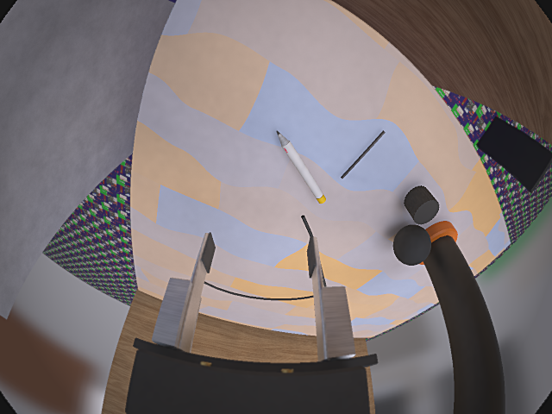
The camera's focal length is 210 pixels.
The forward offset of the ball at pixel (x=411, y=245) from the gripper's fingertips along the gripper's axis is 1.7 inches.
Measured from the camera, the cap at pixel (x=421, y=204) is 7.6 inches away.
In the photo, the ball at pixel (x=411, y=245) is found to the right of the gripper.
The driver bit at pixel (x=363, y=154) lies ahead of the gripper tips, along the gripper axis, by 3.4 inches.
